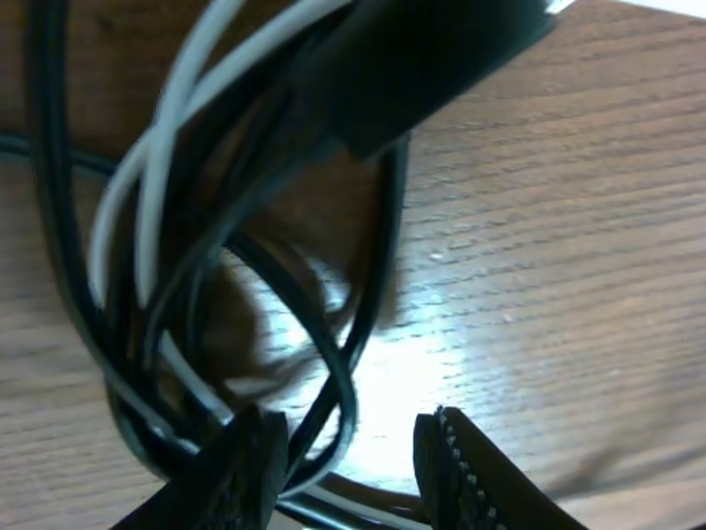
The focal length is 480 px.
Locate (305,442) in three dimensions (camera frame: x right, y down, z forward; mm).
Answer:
(-11, 40, 107)

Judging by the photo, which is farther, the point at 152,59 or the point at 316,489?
the point at 316,489

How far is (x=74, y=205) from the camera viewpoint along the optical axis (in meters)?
0.08

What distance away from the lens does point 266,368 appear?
108mm

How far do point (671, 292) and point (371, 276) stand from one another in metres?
0.08

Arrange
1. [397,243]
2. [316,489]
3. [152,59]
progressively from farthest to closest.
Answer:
[316,489]
[397,243]
[152,59]

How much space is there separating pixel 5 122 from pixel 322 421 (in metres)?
0.08

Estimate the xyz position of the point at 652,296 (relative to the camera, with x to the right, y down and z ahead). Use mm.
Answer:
(76, 8, 120)

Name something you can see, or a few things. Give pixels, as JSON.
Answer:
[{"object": "white cable", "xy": [174, 103]}]

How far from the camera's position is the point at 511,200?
101 mm

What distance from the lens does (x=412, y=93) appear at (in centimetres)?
6.7

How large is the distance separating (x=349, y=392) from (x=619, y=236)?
7.2 centimetres

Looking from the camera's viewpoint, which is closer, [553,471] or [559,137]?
[559,137]

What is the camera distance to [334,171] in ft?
0.30

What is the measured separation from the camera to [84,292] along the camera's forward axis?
86 millimetres

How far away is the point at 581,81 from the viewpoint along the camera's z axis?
0.09 m

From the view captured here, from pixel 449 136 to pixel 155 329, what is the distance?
2.62 inches

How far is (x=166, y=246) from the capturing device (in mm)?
86
